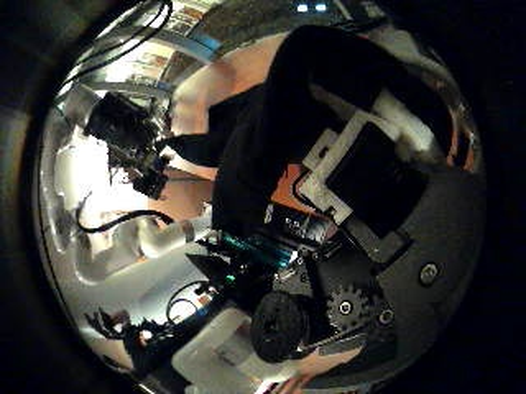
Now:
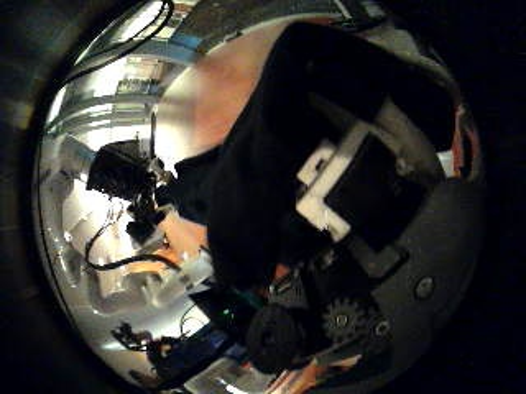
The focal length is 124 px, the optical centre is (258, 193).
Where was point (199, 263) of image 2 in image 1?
[201, 217]
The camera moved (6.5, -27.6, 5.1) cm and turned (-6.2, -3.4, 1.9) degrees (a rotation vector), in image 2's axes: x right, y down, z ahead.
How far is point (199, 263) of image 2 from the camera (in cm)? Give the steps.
Same point in image 1: (201, 217)
Lens distortion: too large to triangulate
Estimated depth ≈ 50.3 cm
